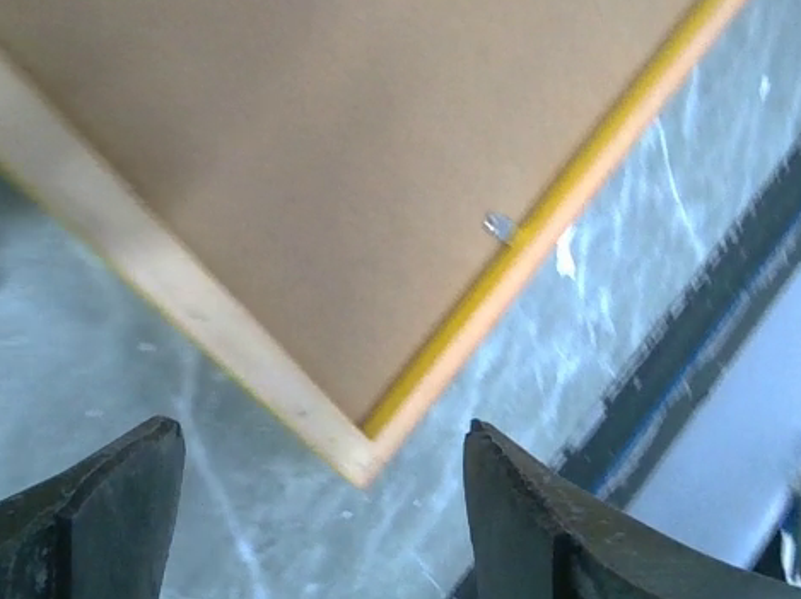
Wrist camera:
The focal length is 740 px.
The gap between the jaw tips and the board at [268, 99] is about 9.3 cm.
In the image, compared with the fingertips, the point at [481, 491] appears lower.
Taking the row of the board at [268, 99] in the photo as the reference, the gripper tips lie below it.
